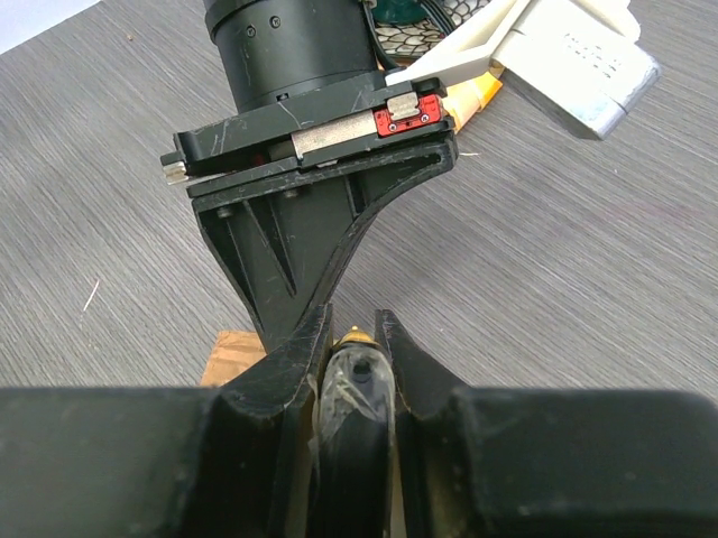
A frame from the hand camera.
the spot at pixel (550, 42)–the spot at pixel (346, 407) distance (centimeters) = 12
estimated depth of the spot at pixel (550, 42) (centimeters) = 13
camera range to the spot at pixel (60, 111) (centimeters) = 40
